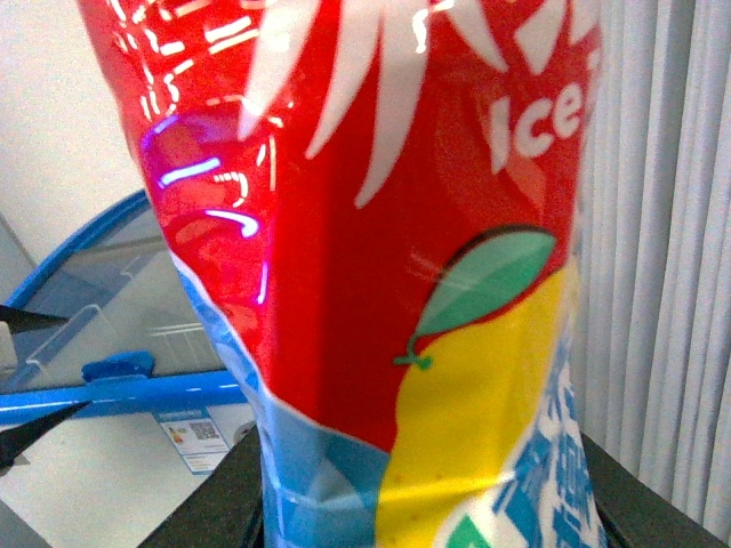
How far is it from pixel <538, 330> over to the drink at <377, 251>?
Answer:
I'd say 0.026 m.
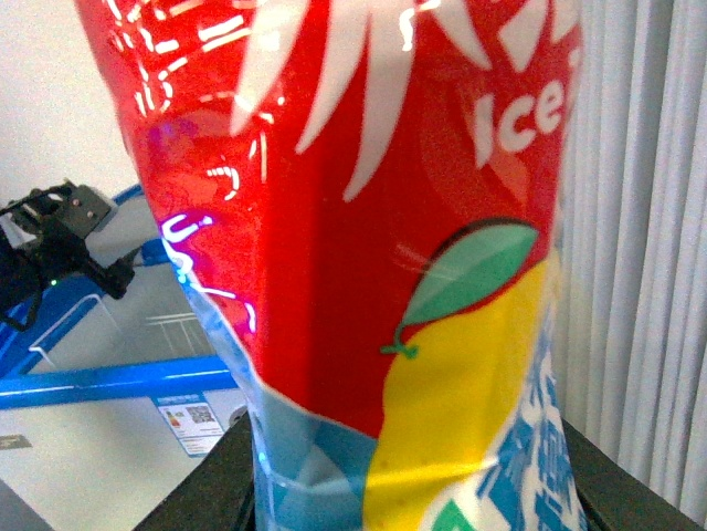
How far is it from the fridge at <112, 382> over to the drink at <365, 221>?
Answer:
I'd say 0.548 m.
